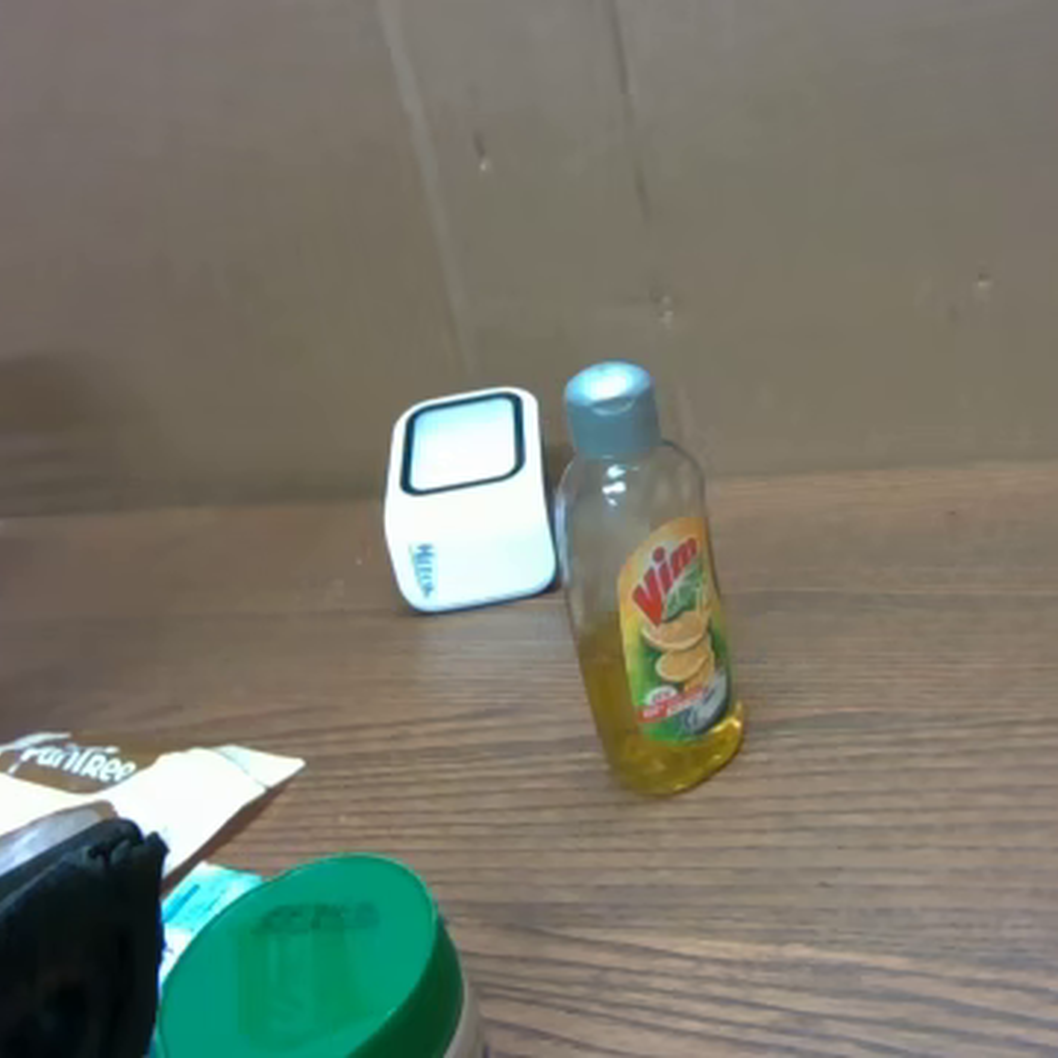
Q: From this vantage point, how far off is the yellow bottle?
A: 33.0 centimeters
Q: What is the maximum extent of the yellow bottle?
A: 16.5 centimeters
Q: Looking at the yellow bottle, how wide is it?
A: 5.5 centimeters
